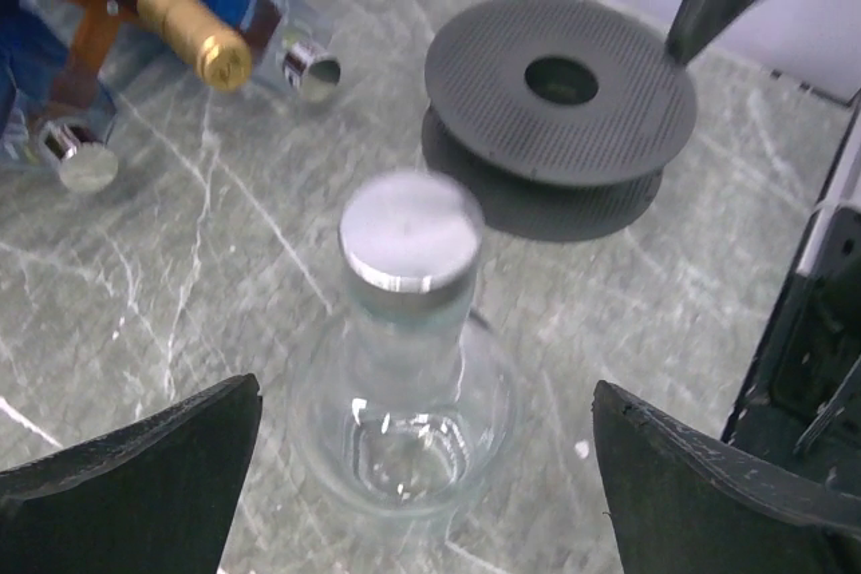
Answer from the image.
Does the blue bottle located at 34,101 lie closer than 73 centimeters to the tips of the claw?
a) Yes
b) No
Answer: a
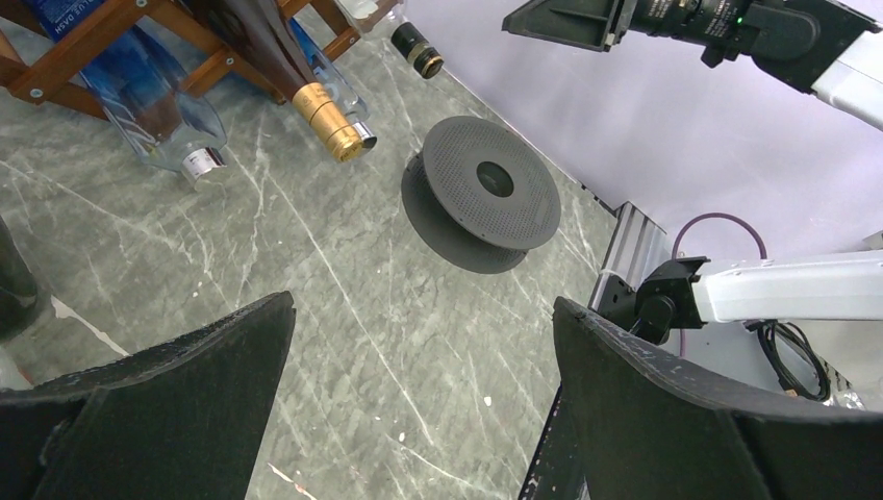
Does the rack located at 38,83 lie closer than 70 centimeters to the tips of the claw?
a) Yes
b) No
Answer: a
